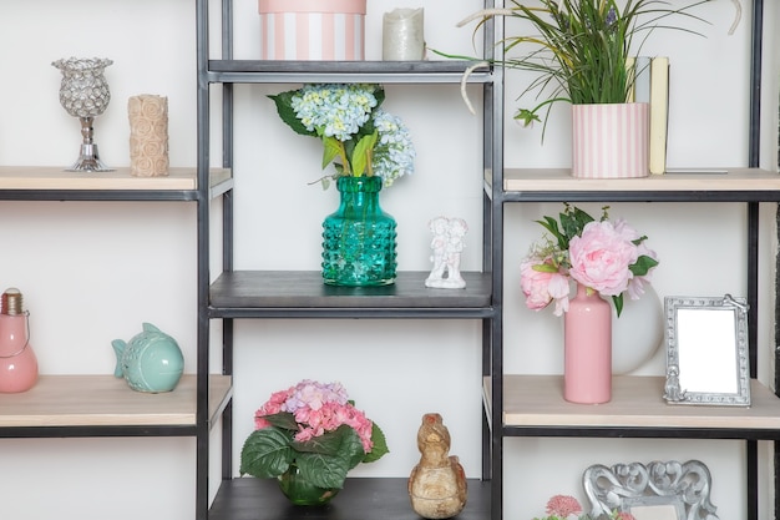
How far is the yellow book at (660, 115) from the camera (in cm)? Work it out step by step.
Edge pixels: (659, 56), (657, 175)
Real span ≈ 24.9 cm
Span in pixels = sqrt((659 - 657)^2 + (175 - 56)^2) = 119 px
Focal length ≈ 1190 px
Distance from the camera = focal length * real span / span in pixels = 1190 * 24.9 / 119 = 249.0 cm
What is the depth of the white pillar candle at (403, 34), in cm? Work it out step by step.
Edge pixels: (403, 8), (403, 61)
Real span ≈ 10.9 cm
Span in pixels = 61 - 8 = 53 px
Distance from the camera = focal length * real span / span in pixels = 1190 * 10.9 / 53 = 244.7 cm
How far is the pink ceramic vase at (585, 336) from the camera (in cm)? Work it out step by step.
Edge pixels: (584, 286), (583, 404)
Real span ≈ 24.2 cm
Span in pixels = sqrt((584 - 583)^2 + (404 - 286)^2) = 118 px
Distance from the camera = focal length * real span / span in pixels = 1190 * 24.2 / 118 = 244.1 cm
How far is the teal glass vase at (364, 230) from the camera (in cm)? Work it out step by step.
Edge pixels: (359, 176), (359, 286)
Real span ≈ 23.4 cm
Span in pixels = 286 - 176 = 110 px
Distance from the camera = focal length * real span / span in pixels = 1190 * 23.4 / 110 = 253.1 cm
